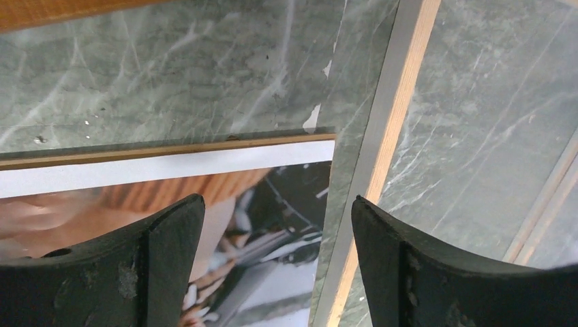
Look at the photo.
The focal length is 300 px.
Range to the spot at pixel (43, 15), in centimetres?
That's 12.1 cm.

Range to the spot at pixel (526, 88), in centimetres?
That's 28.4 cm.

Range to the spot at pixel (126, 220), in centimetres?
That's 18.2 cm.

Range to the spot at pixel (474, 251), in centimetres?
That's 38.8 cm.

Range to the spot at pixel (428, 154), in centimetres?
That's 27.0 cm.

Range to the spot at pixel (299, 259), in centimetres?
That's 25.5 cm.

